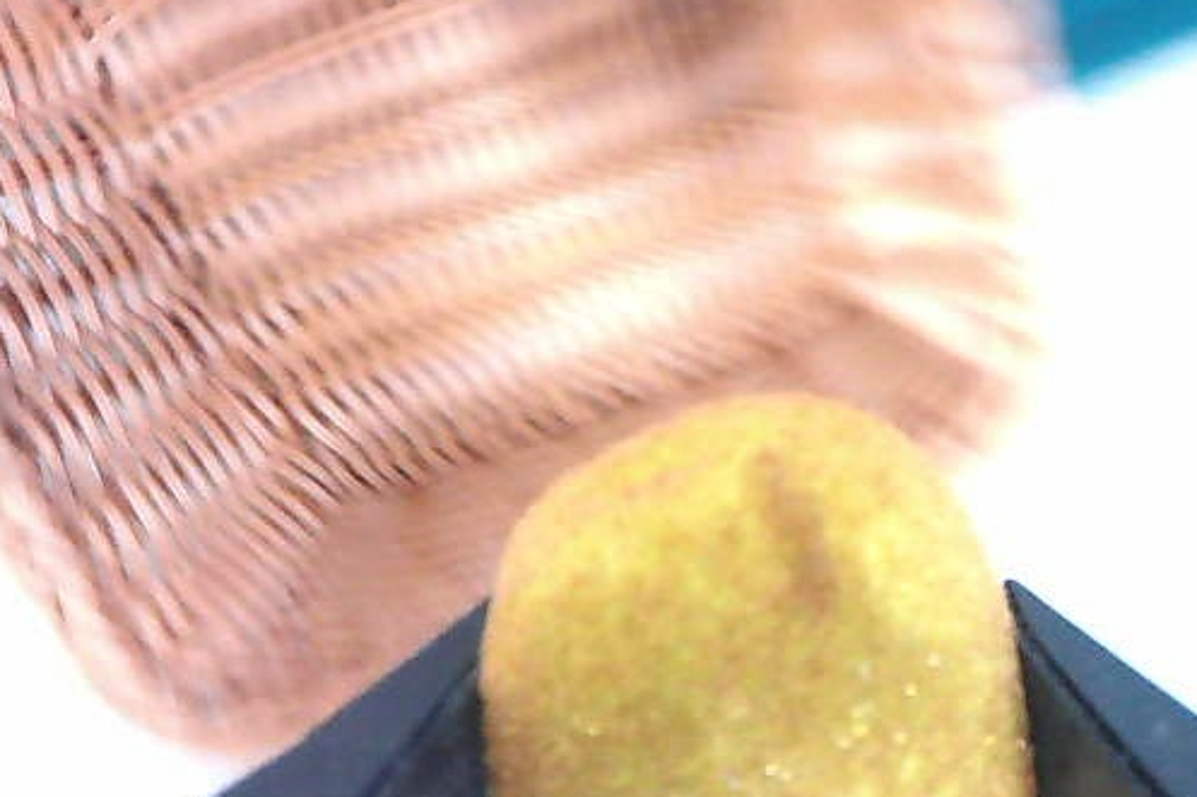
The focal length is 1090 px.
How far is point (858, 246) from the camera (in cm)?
24.1
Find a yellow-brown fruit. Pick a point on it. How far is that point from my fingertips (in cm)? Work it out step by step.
Where the fingertips would meet: at (773, 615), depth ≈ 12.3 cm
Yellow-brown fruit: at (759, 668), depth ≈ 9.1 cm
Ahead = object depth − fingertip depth = 9.1 − 12.3 = -3.2 cm
Right of the fingertips ≈ -0.1 cm
Down from the fingertips ≈ -0.3 cm
Total distance = √(ahead² + right² + down²) = √((-3.2)² + (-0.1)² + (-0.3)²) = 3.2 cm
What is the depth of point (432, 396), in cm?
25.8
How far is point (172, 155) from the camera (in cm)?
23.8
